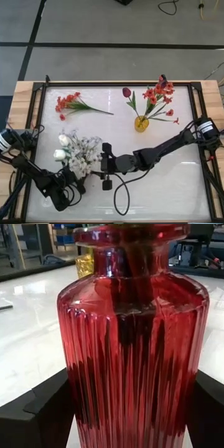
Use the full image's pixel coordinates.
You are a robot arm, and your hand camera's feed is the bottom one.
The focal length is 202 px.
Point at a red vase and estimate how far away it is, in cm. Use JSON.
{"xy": [133, 336], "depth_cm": 6.2}
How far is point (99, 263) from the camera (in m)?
0.071
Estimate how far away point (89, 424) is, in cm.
8.6
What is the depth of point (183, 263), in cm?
60.0
